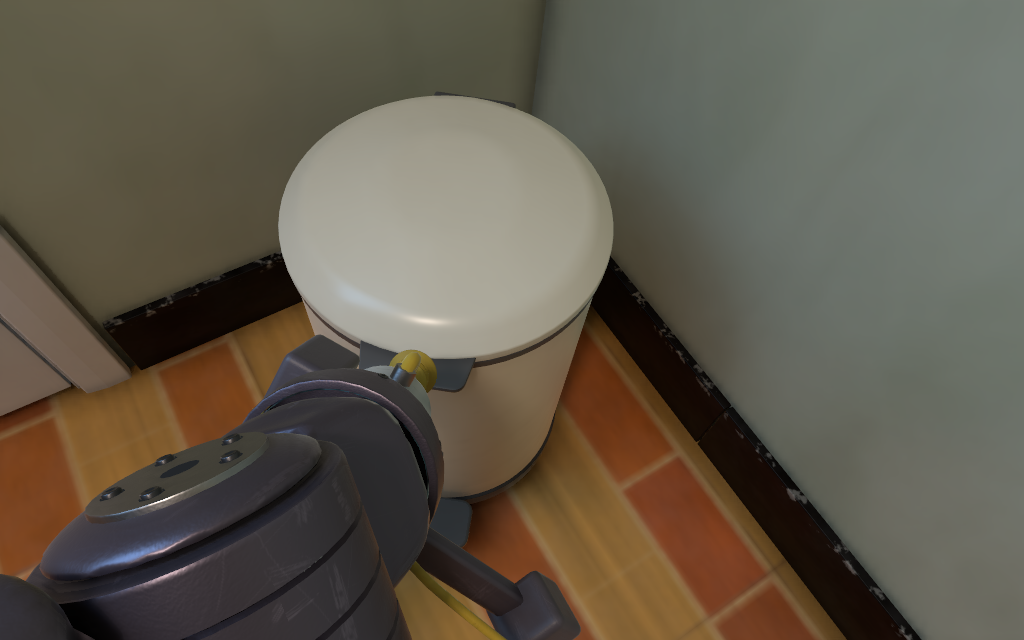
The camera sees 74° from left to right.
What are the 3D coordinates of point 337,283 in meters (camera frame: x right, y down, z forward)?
(-0.116, -0.024, 0.455)

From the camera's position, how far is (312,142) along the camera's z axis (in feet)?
2.28

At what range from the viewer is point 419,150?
1.641 ft

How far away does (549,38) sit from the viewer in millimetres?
741

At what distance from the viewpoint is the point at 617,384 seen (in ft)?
2.79

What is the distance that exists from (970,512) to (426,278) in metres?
0.44

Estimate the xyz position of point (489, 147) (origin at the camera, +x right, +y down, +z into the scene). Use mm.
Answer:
(-17, -129, 508)

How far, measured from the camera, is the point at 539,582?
24.5 centimetres

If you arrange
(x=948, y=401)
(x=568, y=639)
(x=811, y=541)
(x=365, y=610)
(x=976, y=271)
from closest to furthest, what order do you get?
(x=365, y=610)
(x=568, y=639)
(x=976, y=271)
(x=948, y=401)
(x=811, y=541)

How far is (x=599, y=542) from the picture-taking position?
0.75 metres

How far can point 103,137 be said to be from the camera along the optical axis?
569mm

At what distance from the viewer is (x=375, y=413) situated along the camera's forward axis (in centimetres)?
20.2

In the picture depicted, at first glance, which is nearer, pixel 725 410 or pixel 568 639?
pixel 568 639

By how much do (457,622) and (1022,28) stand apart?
65.7 cm

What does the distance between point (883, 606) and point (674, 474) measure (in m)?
0.24

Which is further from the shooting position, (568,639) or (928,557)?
(928,557)

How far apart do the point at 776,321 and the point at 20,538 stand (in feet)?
2.58

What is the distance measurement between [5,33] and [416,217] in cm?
31.2

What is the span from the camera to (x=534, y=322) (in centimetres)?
46.1

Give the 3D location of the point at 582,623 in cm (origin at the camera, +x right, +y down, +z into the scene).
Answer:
(7.3, 31.4, 70.5)

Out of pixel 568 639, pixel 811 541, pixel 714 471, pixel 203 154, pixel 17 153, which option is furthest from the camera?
pixel 714 471

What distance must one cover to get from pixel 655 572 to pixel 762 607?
117 millimetres

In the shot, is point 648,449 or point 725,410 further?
point 648,449
